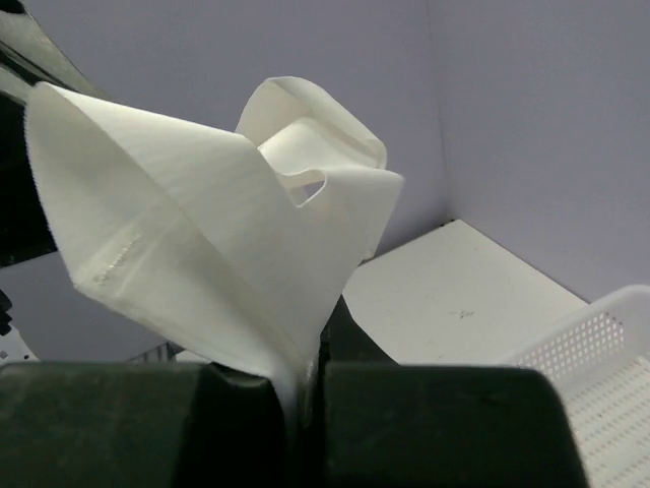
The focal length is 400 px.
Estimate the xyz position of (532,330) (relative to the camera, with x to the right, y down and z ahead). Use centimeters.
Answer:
(33.0, 14.7, 65.5)

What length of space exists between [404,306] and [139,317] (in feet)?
2.37

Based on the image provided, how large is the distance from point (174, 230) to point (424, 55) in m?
0.81

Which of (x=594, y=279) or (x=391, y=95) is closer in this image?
(x=594, y=279)

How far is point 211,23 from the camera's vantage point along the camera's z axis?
61.9cm

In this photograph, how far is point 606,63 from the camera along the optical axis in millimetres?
478

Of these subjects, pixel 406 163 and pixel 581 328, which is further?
pixel 406 163

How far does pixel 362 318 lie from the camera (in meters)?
0.77

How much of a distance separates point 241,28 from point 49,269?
528mm

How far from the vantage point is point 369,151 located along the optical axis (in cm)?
13.2

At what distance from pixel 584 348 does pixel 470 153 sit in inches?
16.69

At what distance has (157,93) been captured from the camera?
0.63 m

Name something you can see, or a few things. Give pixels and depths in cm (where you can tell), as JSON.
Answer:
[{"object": "fabric", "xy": [223, 234]}, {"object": "white perforated basket", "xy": [599, 376], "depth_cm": 55.7}]

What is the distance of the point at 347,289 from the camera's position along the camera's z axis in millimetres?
848

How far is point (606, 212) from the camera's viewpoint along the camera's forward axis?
1.861ft

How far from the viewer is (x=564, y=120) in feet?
1.87

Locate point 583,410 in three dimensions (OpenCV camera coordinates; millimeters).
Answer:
(337, 226, 531)

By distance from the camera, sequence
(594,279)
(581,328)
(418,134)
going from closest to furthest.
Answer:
(581,328) → (594,279) → (418,134)
